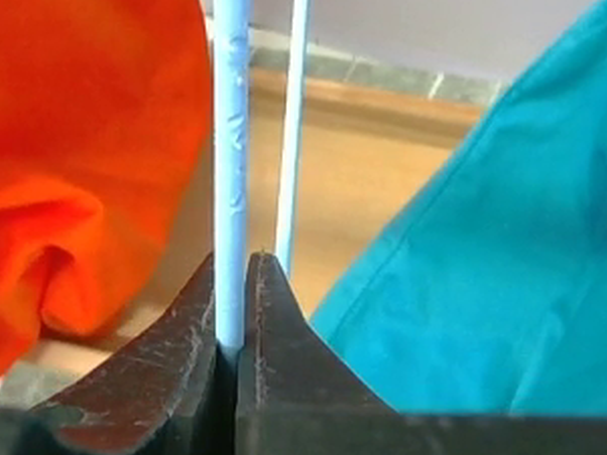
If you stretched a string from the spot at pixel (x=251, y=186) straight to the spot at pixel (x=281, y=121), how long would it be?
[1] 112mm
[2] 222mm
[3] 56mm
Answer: 3
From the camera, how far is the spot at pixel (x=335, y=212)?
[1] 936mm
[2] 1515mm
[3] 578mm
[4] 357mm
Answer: 3
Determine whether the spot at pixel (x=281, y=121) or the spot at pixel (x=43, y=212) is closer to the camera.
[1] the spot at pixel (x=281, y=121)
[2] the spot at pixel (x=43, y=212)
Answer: 2
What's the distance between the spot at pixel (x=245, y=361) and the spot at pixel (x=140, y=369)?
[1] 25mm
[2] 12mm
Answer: 2
